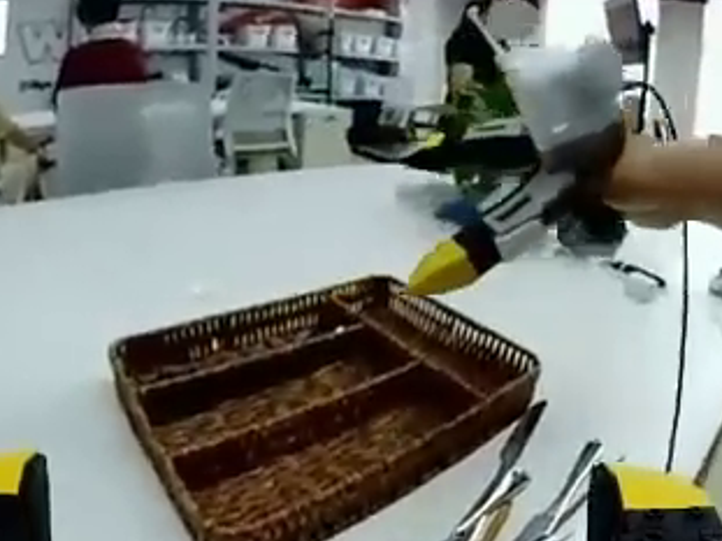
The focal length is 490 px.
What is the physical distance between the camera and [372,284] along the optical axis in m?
0.610

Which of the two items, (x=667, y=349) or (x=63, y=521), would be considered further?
(x=667, y=349)

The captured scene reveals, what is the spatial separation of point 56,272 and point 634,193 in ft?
2.390

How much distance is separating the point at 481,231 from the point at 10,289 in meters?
0.629

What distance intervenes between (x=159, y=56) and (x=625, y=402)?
17.130 ft

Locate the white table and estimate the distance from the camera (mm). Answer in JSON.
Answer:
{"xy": [66, 300], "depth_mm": 566}

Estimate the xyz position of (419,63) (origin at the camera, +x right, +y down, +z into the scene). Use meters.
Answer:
(0.728, -2.455, 5.489)

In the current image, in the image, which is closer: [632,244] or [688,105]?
[632,244]

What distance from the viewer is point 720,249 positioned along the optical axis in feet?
3.336

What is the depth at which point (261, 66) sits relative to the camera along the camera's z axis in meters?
4.916

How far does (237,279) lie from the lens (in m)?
0.689

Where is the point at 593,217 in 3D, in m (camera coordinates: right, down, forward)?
(0.158, -0.033, 0.306)

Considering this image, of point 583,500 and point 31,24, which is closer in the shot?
point 583,500

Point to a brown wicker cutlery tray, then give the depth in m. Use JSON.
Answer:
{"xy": [251, 528], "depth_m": 0.260}

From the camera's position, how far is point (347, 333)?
50.1 centimetres

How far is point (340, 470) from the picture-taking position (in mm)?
369

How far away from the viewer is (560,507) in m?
0.342

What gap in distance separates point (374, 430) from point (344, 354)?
10.8 cm

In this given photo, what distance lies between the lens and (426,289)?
12.13 inches
